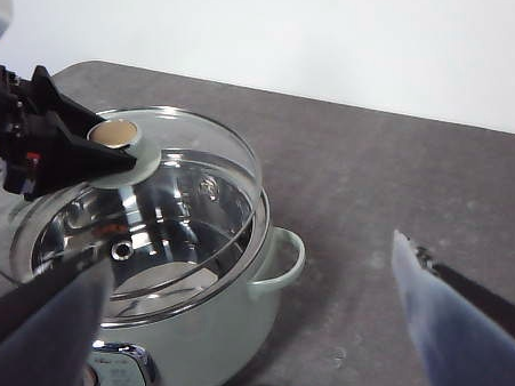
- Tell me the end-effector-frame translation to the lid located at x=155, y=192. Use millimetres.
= 106 left, 161 down, 382 forward
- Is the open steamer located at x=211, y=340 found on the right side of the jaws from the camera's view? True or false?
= False
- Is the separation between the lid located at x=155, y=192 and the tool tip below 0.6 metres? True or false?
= True
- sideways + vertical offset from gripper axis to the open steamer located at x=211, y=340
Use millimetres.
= 35 left, 217 down
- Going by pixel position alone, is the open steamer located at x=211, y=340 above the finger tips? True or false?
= False
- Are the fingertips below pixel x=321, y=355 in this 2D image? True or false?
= False
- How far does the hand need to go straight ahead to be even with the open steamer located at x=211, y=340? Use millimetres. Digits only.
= 219
